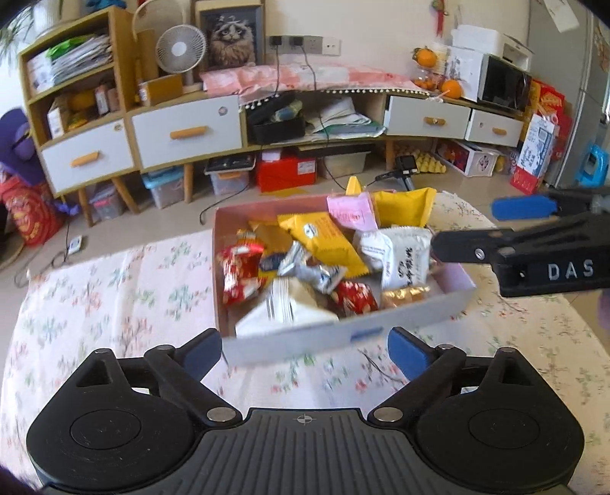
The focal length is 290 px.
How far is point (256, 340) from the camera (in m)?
0.21
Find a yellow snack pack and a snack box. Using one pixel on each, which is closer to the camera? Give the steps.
Yellow snack pack: at (316, 231), depth ≈ 30.3 cm
Snack box: at (251, 351), depth ≈ 22.1 cm
Compare the depths: 22.1 < 30.3
Answer: snack box
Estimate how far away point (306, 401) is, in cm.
21.6
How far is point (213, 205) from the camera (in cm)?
100.8
